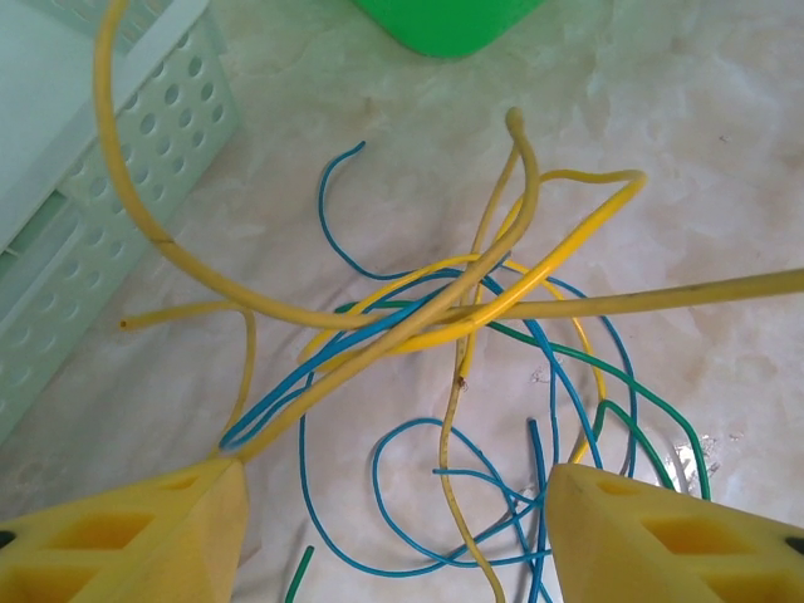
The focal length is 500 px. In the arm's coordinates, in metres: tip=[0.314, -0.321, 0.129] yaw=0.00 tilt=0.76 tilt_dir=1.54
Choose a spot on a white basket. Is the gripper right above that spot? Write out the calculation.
White basket: pixel (70, 244)
Going straight down, the gripper lands at: (388, 473)
Gap right in the image ≈ -0.114 m
Gap up in the image ≈ 0.076 m
Image right, in the arm's axes = (cos(yaw), sin(yaw)) = (cos(0.00), sin(0.00)) = (1.000, 0.000)
Image up, in the arm's axes = (-sin(yaw), cos(yaw)) = (0.000, 1.000)
Move = gap right * image right + gap up * image up = -0.114 * (1.000, 0.000) + 0.076 * (0.000, 1.000) = (-0.114, 0.076) m
Goal = tip + move = (0.314, -0.321) + (-0.114, 0.076) = (0.200, -0.245) m
Length of the move = sqrt((-0.114)^2 + 0.076^2) = 0.137 m
Lined up (within 0.02 m)? 0.137 >= 0.02, so no
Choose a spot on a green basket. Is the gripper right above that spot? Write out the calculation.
Green basket: pixel (440, 28)
Going straight down, the gripper lands at: (388, 473)
Gap right in the image ≈ 0.021 m
Gap up in the image ≈ 0.192 m
Image right, in the arm's axes = (cos(yaw), sin(yaw)) = (cos(0.00), sin(0.00)) = (1.000, 0.000)
Image up, in the arm's axes = (-sin(yaw), cos(yaw)) = (0.000, 1.000)
Move = gap right * image right + gap up * image up = 0.021 * (1.000, 0.000) + 0.192 * (0.000, 1.000) = (0.021, 0.192) m
Goal = tip + move = (0.314, -0.321) + (0.021, 0.192) = (0.335, -0.129) m
Length of the move = sqrt(0.021^2 + 0.192^2) = 0.193 m
Lined up (within 0.02 m)? 0.193 >= 0.02, so no
